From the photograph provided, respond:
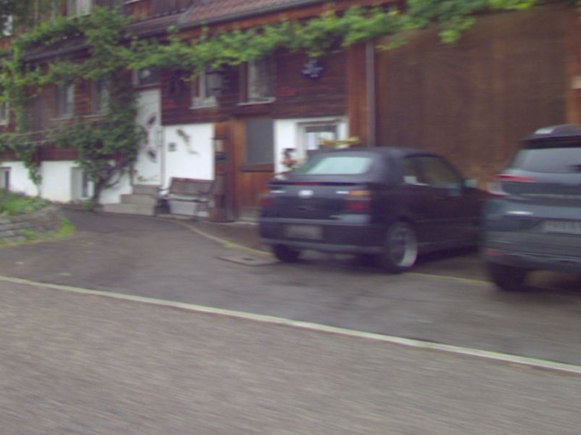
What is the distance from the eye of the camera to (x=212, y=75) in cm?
1373

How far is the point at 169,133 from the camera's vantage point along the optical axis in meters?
15.3

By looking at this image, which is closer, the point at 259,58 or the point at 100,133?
the point at 259,58

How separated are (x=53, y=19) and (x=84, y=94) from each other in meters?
2.38

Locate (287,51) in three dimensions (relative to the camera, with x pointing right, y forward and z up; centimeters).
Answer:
(-7, 1315, 292)

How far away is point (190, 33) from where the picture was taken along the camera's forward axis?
46.7 feet

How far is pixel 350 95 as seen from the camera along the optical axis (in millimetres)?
12411

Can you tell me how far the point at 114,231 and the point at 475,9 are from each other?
664 cm

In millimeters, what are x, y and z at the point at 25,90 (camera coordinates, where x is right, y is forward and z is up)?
(-7005, 18288, 3245)

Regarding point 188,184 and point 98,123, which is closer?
point 188,184

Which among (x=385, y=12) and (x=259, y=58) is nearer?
(x=385, y=12)

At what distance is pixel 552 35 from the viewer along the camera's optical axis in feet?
35.6

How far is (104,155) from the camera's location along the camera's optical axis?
16.6m

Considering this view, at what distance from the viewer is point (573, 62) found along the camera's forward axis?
1063cm

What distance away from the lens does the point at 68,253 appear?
30.7 feet

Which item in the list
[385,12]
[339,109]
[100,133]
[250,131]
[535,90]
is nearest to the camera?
[535,90]

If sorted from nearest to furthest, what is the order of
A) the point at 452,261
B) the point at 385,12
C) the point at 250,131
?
the point at 452,261
the point at 385,12
the point at 250,131

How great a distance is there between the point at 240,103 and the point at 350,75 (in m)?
2.51

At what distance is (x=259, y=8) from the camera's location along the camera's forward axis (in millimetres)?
12941

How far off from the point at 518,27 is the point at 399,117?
86.6 inches

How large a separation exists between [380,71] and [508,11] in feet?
6.97

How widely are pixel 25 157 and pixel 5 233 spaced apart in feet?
28.3

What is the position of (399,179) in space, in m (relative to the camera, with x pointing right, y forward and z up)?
(1.15, 8.28, 0.42)
